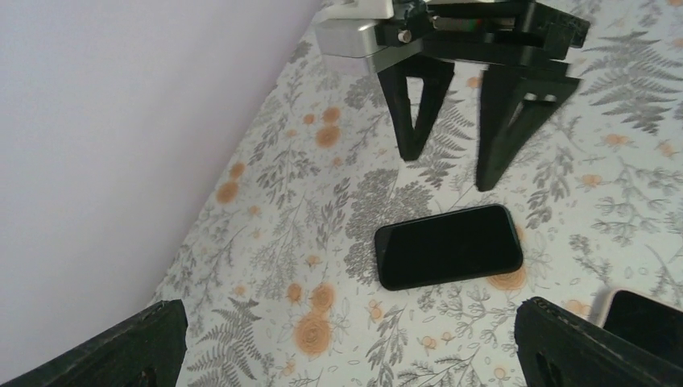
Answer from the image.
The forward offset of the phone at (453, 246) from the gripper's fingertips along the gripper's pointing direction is 0.25 m.
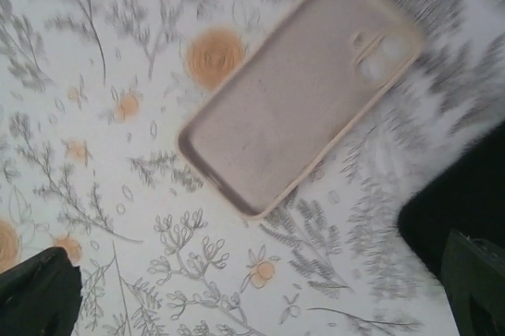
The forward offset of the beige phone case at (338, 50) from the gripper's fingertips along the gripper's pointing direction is 0.17 m.
